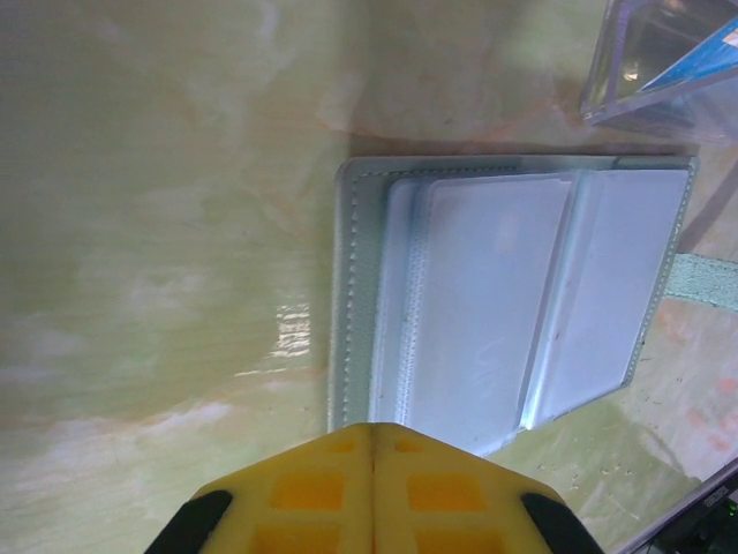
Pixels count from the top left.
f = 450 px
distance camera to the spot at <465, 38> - 11cm
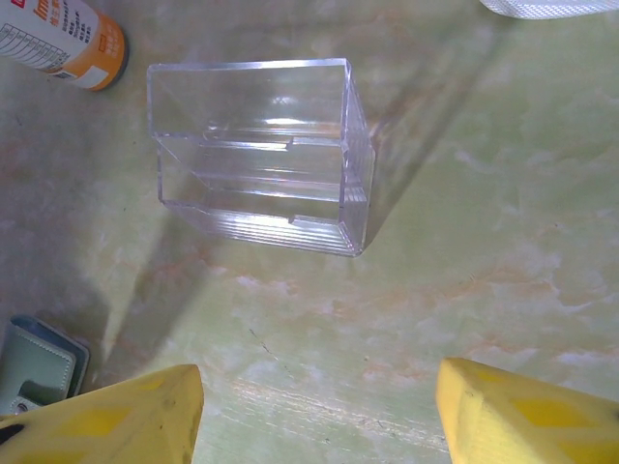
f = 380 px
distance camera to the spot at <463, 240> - 19cm
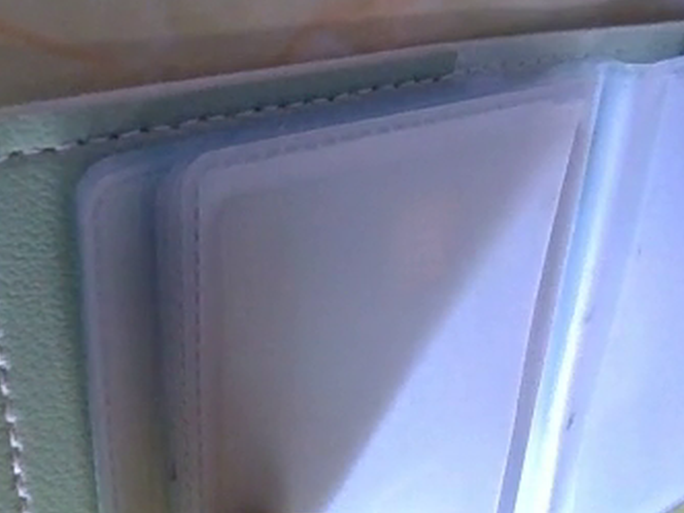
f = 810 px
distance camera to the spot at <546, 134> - 10cm
